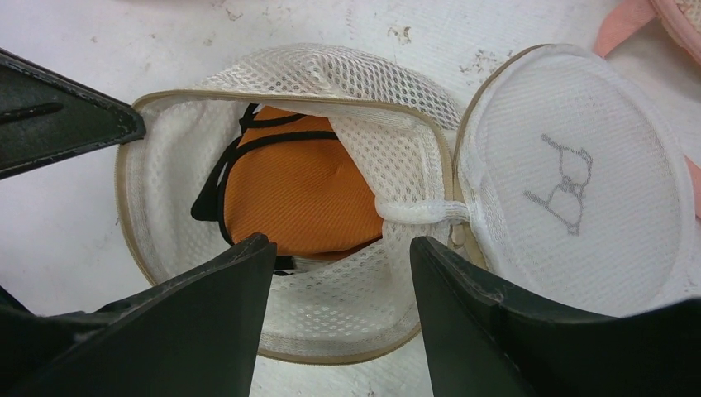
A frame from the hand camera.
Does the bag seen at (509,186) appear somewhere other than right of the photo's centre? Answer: no
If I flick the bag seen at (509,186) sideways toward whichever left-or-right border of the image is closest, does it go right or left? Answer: right
